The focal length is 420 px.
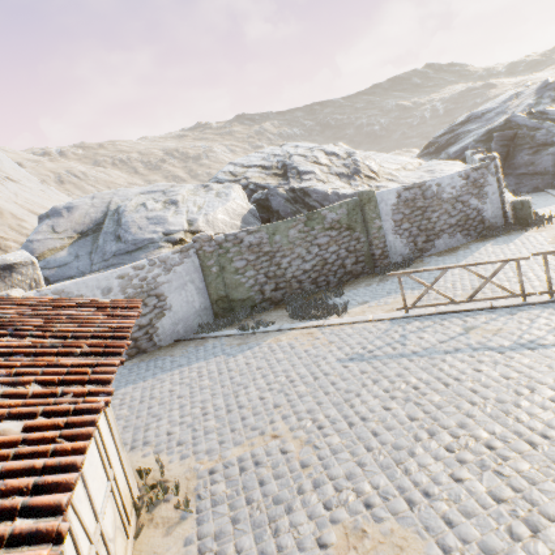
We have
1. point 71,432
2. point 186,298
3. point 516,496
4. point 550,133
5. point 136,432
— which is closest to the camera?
point 71,432

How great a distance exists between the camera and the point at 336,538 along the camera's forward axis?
5.70 m

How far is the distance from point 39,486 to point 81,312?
12.5 ft

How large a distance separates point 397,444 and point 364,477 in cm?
81

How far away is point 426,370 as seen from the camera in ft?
28.8

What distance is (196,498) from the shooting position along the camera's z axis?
7130 millimetres

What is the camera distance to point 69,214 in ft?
61.5

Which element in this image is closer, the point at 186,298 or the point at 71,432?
the point at 71,432

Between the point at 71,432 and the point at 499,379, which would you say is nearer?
the point at 71,432

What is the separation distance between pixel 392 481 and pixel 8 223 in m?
37.2

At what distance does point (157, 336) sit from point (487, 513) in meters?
11.2

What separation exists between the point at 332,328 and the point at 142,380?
18.0ft

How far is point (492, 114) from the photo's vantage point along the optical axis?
3060cm

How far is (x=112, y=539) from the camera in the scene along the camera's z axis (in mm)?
5935

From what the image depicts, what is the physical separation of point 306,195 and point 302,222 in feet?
11.4

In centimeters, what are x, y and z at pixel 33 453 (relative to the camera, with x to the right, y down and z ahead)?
(-159, 113, 297)

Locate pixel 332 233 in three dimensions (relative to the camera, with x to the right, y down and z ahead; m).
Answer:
(2.08, -1.73, 15.59)

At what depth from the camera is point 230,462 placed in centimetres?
772

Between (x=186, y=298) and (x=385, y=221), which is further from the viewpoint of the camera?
(x=385, y=221)

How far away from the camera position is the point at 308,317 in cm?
1330

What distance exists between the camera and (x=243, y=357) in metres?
11.9

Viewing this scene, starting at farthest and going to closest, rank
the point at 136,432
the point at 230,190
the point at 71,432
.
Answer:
the point at 230,190 → the point at 136,432 → the point at 71,432

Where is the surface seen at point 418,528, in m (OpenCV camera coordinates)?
(1.74, 3.03, 5.50)
